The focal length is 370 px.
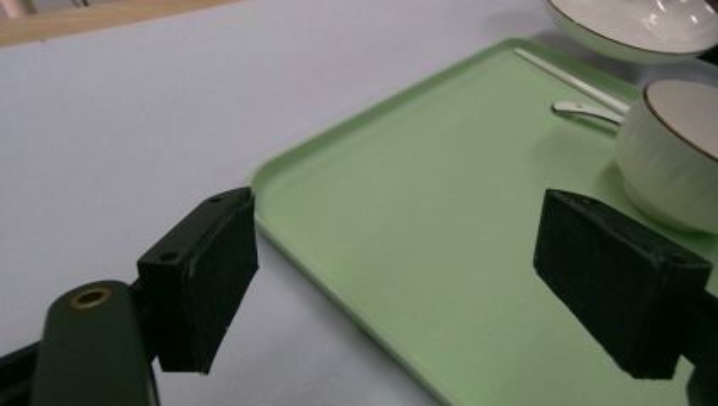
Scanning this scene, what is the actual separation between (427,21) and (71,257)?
41.5cm

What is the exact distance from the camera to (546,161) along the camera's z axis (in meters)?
0.278

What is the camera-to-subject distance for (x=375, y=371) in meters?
0.162

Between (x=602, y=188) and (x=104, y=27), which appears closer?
(x=602, y=188)

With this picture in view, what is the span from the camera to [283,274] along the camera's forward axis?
0.187m

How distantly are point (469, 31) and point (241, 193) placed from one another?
420mm

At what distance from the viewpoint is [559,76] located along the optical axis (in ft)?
1.232

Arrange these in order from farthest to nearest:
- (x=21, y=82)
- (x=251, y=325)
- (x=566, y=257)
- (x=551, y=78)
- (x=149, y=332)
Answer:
(x=551, y=78), (x=21, y=82), (x=251, y=325), (x=566, y=257), (x=149, y=332)

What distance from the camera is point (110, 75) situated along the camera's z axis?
27.4 centimetres

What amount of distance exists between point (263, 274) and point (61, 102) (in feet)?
0.643

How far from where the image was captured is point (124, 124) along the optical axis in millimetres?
241

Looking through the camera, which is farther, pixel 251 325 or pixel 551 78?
pixel 551 78

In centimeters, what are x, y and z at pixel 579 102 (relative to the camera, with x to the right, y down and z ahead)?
(21.3, -9.7, 35.2)

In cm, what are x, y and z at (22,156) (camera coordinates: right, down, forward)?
(-19.6, -2.7, 21.2)

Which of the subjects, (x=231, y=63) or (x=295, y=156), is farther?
(x=231, y=63)

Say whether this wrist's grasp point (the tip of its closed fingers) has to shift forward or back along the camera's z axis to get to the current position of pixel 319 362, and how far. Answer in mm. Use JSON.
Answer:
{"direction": "forward", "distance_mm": 49}

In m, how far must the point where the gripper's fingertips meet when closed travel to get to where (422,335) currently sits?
0.088

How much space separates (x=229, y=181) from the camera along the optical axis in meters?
0.222

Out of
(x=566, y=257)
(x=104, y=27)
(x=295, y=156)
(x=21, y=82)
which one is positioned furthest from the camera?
(x=104, y=27)

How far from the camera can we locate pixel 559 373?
171mm

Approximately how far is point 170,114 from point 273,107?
2.80 inches

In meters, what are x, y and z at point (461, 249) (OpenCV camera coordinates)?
(0.059, 0.026, 0.211)

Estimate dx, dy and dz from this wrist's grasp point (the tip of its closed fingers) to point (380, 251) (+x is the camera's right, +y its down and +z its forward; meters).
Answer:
(0.002, 0.024, 0.089)

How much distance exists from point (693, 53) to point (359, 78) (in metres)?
0.323

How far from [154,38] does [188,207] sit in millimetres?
202

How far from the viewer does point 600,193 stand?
26.3cm

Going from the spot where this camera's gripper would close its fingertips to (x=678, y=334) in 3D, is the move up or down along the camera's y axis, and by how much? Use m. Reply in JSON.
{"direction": "down", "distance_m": 0.022}
